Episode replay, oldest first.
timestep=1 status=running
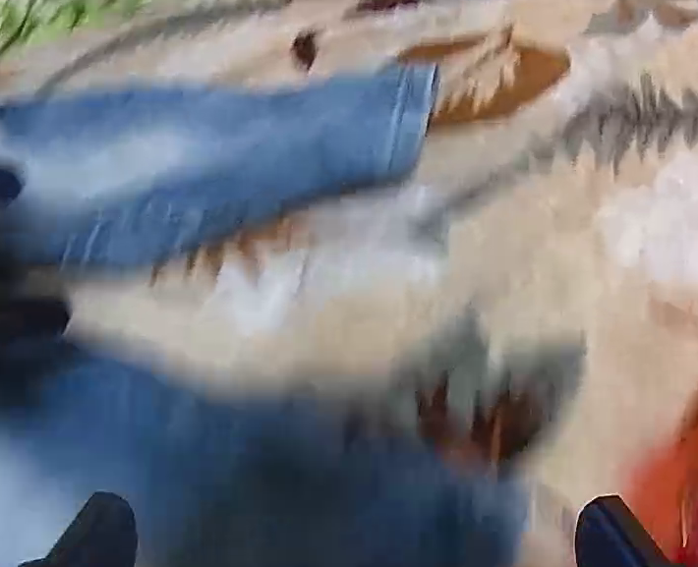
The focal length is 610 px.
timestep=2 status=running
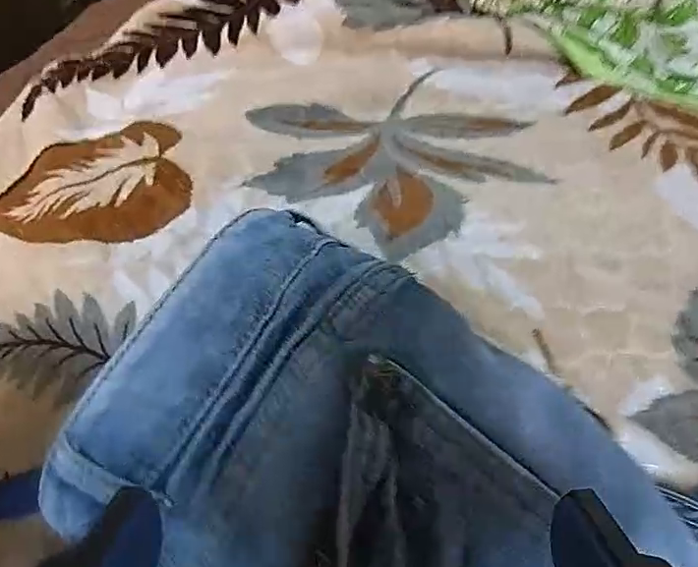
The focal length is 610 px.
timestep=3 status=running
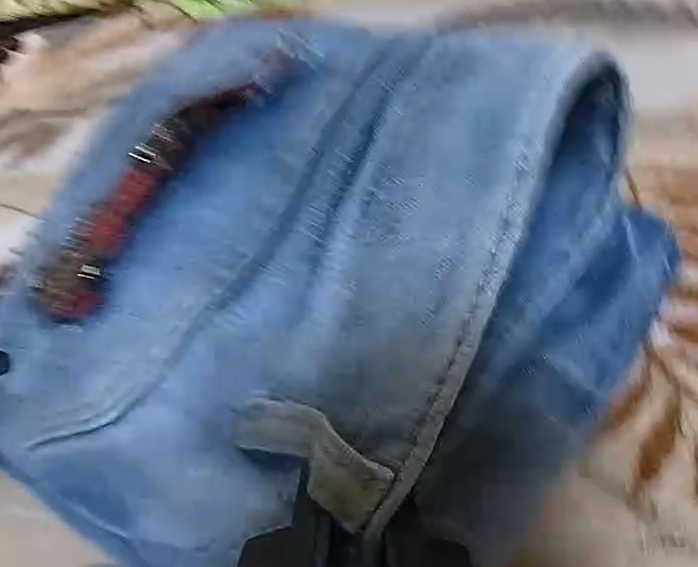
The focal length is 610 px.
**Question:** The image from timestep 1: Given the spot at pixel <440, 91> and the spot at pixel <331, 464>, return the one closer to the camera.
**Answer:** Going with the spot at pixel <331, 464>.

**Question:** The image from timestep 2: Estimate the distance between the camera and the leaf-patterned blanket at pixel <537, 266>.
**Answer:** Close to 28.4 cm.

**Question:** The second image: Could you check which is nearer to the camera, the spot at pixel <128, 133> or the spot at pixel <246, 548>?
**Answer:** The spot at pixel <246, 548>, I think.

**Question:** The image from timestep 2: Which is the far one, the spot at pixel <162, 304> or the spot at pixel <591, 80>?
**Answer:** the spot at pixel <591, 80>

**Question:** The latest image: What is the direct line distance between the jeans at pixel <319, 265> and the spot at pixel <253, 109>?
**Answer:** Roughly 6.2 cm.

